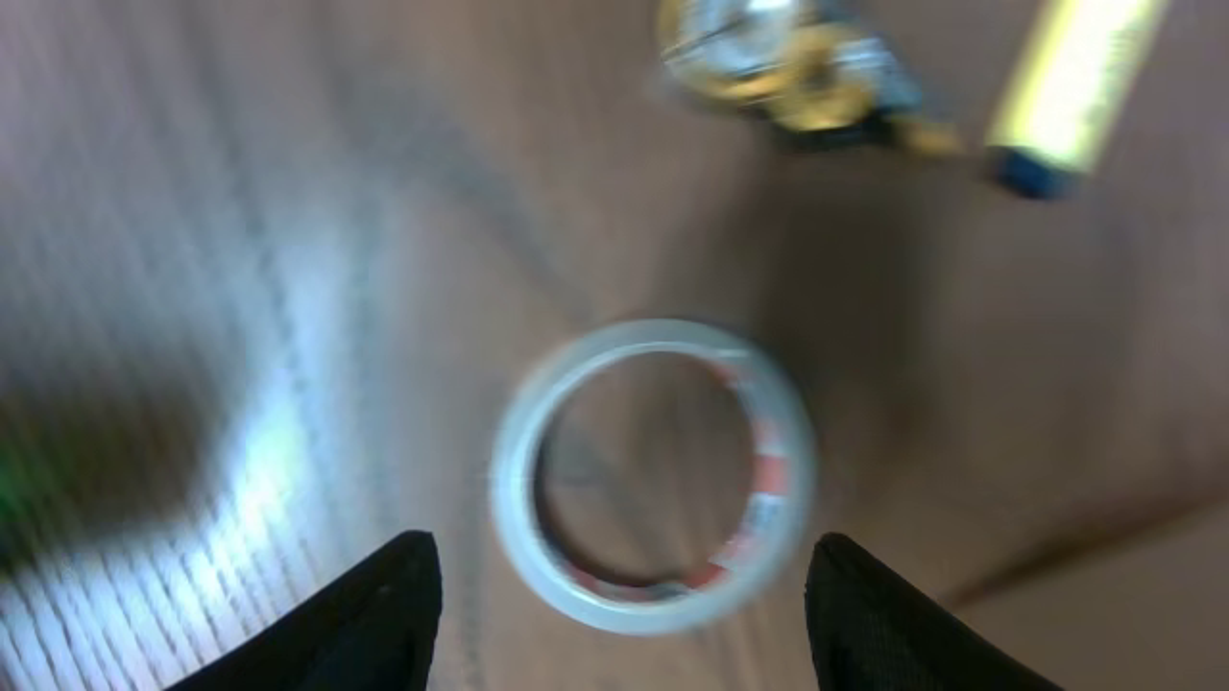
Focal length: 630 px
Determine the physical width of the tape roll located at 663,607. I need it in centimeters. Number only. 10.3
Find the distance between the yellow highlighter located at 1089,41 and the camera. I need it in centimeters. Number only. 19.1
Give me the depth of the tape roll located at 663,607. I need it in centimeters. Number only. 18.7
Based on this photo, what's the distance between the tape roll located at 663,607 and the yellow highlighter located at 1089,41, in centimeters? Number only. 21.8
